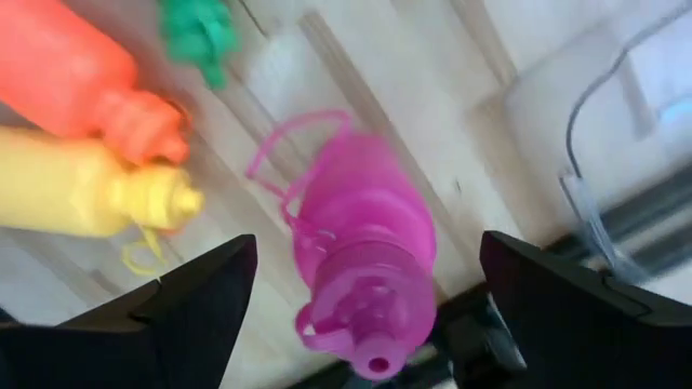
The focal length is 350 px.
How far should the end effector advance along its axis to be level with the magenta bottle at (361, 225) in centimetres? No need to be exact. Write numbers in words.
Five centimetres.

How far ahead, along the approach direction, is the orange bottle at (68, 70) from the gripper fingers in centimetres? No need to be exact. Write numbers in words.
Twelve centimetres.

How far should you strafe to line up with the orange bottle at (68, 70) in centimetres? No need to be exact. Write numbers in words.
Left by seventeen centimetres.

